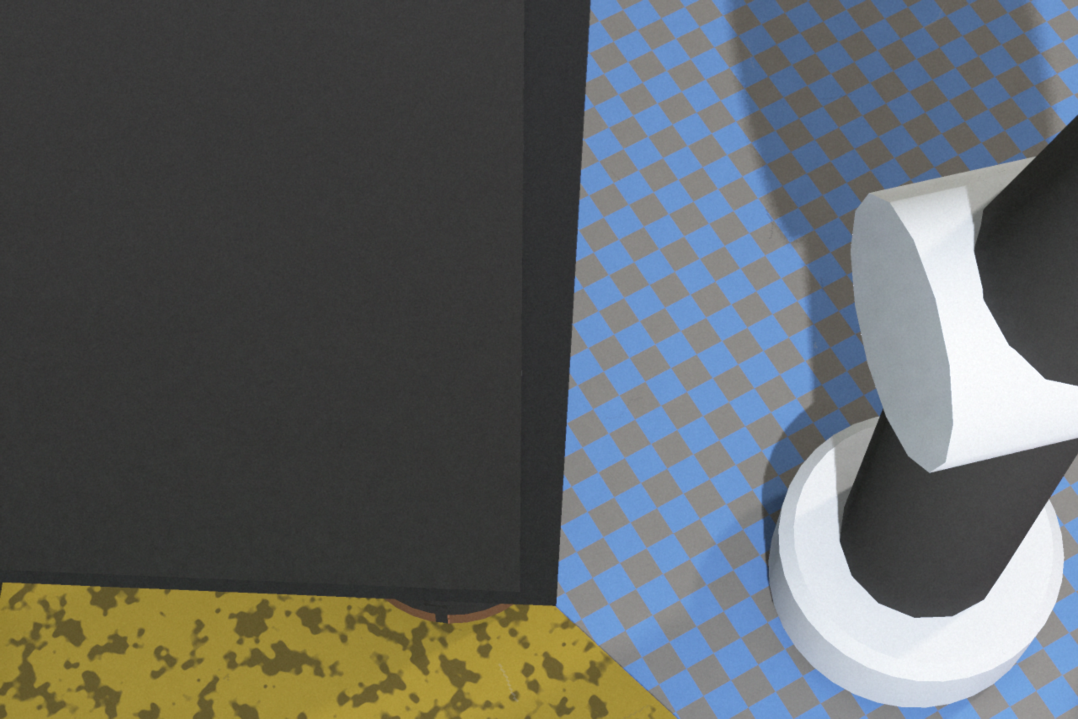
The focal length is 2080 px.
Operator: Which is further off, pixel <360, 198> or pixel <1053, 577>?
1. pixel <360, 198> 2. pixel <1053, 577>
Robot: 2. pixel <1053, 577>
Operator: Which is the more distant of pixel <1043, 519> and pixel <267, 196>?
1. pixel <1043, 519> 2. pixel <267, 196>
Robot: 1. pixel <1043, 519>
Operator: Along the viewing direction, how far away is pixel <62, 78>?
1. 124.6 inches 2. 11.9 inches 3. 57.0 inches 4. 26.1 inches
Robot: 2. 11.9 inches
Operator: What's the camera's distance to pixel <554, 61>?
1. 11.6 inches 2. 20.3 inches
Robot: 1. 11.6 inches
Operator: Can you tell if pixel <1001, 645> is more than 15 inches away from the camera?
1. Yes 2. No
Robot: 1. Yes
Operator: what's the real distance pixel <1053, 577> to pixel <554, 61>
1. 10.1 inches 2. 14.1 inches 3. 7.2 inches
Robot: 2. 14.1 inches
